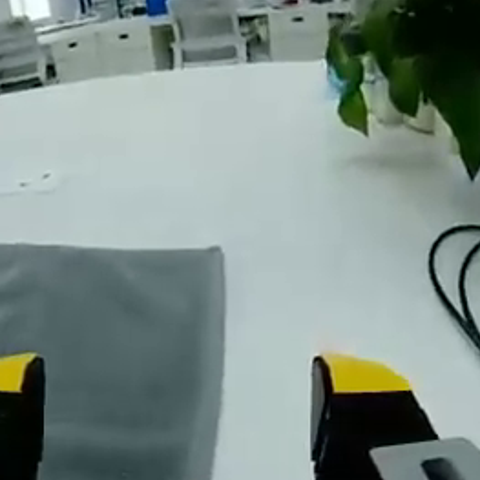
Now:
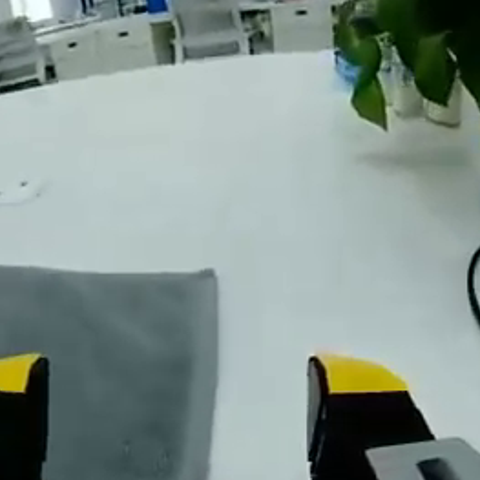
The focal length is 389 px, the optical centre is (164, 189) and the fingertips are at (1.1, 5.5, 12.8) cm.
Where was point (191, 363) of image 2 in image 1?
[200, 331]
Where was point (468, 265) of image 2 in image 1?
[429, 249]
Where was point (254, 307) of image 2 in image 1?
[252, 280]
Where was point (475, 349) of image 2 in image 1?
[434, 317]
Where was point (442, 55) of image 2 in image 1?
[413, 76]
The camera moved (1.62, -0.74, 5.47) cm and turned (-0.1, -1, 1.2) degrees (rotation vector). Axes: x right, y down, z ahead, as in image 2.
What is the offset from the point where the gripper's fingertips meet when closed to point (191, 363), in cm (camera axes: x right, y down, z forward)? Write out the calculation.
Match in image 1: (200, 331)
Lens distortion: too large to triangulate
Depth ≈ 19.9 cm
Right of the camera ≈ 1.4 cm
Down from the camera ≈ 9.6 cm
From the fingertips = (right, down, depth) − fingertips = (1.4, 9.6, 19.9) − (1.1, 5.5, 12.8) = (0.3, 4.1, 7.1) cm
Between the fingers? no
